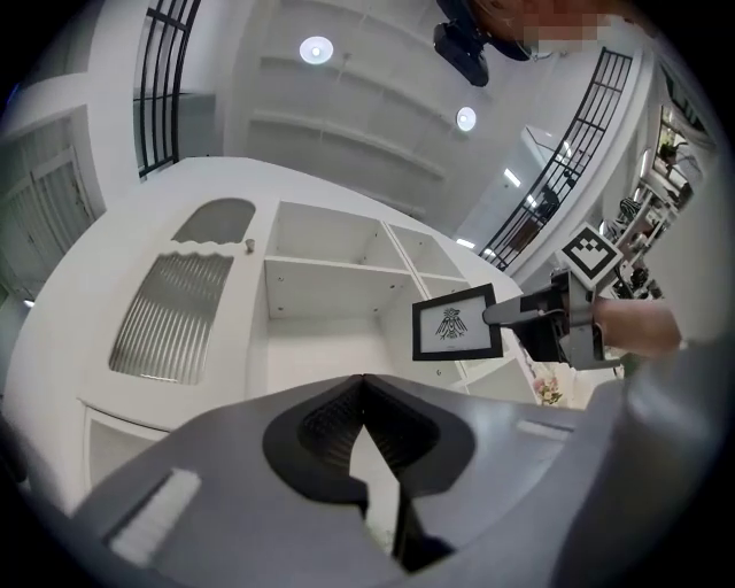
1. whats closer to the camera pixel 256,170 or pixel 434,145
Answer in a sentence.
It looks like pixel 256,170 is nearer.
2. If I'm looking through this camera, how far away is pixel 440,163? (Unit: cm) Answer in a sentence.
I'd estimate 320 centimeters.
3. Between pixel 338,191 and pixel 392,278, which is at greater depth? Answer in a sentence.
It would be pixel 338,191.
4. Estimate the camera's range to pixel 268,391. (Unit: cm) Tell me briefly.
Around 37 centimeters.
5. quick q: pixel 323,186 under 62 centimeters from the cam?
No
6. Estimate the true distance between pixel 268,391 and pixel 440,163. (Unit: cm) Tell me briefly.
Around 463 centimeters.
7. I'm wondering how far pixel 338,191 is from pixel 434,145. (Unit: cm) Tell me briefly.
Best guess: 310 centimeters.
